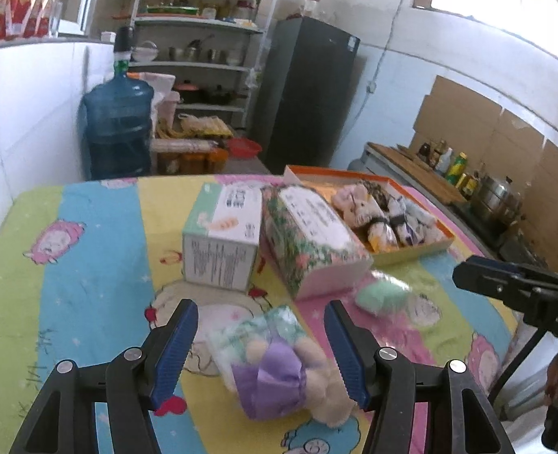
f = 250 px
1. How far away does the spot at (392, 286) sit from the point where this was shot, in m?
0.252 meters
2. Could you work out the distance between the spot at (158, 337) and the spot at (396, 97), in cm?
214.1 centimeters
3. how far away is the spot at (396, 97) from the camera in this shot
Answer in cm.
164.5 centimeters
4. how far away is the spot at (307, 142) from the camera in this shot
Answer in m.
2.147 meters
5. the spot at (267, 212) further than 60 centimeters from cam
no
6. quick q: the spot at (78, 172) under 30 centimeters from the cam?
no
